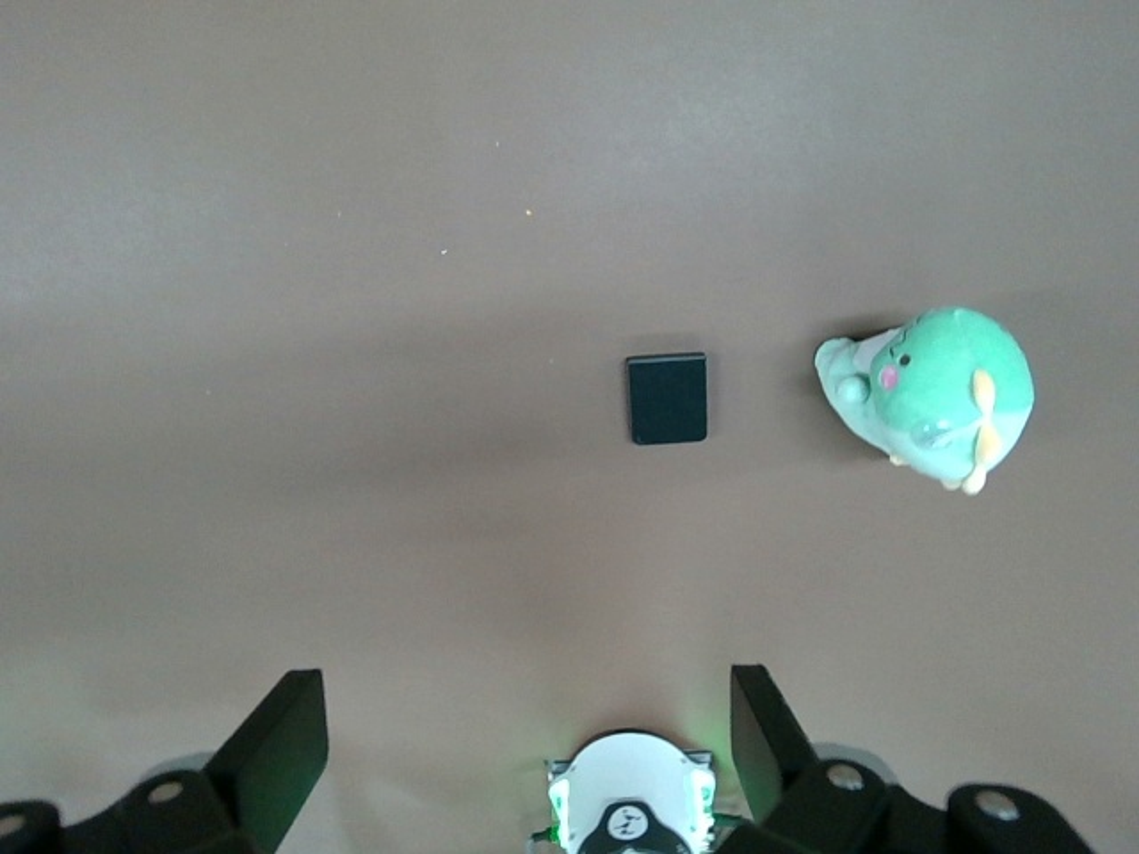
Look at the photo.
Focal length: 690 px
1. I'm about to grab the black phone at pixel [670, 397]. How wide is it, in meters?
~0.07 meters
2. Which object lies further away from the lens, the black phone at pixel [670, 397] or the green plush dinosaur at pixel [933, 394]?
The black phone
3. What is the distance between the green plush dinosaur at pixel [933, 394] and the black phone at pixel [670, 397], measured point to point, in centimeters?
~23 centimeters
